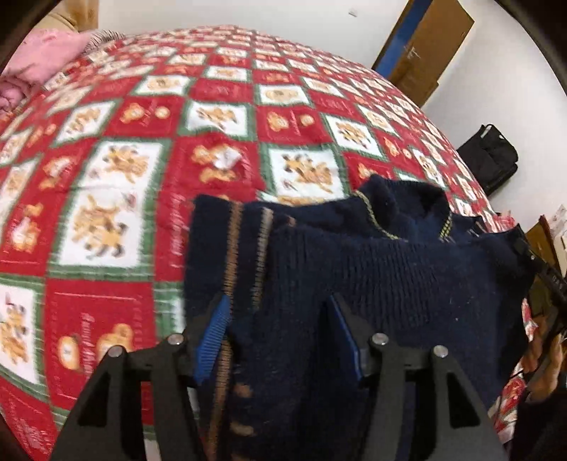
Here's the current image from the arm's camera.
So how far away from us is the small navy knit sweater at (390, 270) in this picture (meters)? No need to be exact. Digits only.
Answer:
0.13
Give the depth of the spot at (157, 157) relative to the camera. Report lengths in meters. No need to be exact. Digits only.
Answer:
0.17
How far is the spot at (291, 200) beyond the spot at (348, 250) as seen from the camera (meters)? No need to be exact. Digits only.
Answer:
0.06
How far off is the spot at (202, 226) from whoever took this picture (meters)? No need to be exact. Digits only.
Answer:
0.12
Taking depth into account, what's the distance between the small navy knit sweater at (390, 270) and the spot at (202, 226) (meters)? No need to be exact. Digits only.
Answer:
0.12
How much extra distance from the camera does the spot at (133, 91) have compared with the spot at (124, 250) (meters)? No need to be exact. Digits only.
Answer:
0.09
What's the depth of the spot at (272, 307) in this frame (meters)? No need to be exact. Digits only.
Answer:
0.11
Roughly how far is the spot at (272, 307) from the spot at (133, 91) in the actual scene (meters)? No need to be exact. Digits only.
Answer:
0.35
